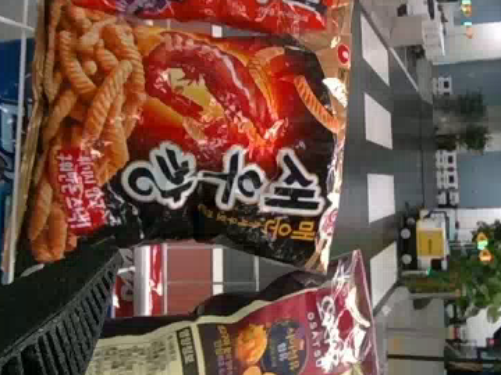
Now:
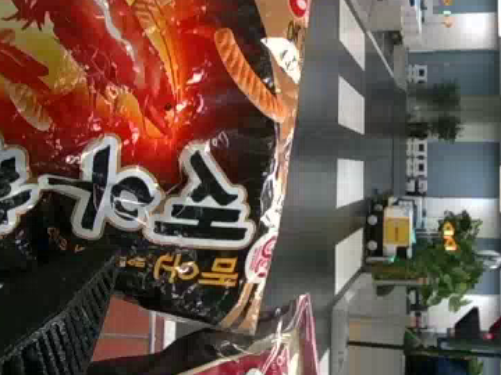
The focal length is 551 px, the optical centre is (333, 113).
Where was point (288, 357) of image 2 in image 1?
[349, 290]
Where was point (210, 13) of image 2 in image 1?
[291, 66]
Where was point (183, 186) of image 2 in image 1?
[279, 176]
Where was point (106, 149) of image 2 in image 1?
[236, 154]
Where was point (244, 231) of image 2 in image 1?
[317, 204]
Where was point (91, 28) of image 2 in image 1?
[224, 81]
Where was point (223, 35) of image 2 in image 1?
[299, 80]
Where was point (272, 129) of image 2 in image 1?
[331, 138]
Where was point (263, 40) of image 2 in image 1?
[323, 81]
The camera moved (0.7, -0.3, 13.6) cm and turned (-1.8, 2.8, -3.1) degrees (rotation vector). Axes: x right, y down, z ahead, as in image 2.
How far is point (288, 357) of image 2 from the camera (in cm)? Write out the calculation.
In image 1: (349, 290)
Lens distortion: small
Corrected for the turn = (349, 290) rotated by (1.8, -2.8, 3.1) degrees = (313, 271)
Shift in y = 271 - 357 = -86 px
Pixels from centre = 271 - 113 = 158 px
Depth = (focal length * move down - pixels from centre * move ahead) / shift = (551 * (-0.3) - 158 * 13.6) / (-86) = (-165.3 - 2148.8) / (-86) = -2314.1 / (-86) = 26.9 cm
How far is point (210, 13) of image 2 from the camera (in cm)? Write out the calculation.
In image 1: (291, 66)
Lens distortion: small
Corrected for the turn = (291, 66) rotated by (1.8, -2.8, 3.1) degrees = (267, 45)
Shift in x = 267 - 210 = 57 px
Pixels from centre = 267 - 333 = -66 px
Depth = (focal length * move right - pixels from centre * move ahead) / shift = (551 * 0.7 - (-66) * 13.6) / 57 = (385.7 - (-897.6)) / 57 = 1283.3 / 57 = 22.5 cm
